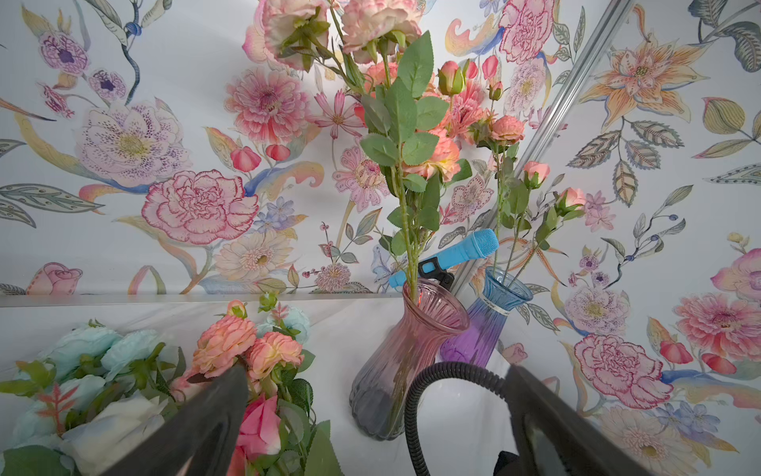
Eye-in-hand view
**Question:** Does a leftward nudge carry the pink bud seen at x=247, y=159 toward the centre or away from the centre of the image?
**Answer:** away from the centre

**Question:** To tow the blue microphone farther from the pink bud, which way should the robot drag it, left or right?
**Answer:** right

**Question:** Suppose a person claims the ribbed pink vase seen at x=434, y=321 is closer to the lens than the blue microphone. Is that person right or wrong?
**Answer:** right

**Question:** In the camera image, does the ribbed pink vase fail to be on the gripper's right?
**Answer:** no

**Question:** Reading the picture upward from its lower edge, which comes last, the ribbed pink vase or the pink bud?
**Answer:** the pink bud

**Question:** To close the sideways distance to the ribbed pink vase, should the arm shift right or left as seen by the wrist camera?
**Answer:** right

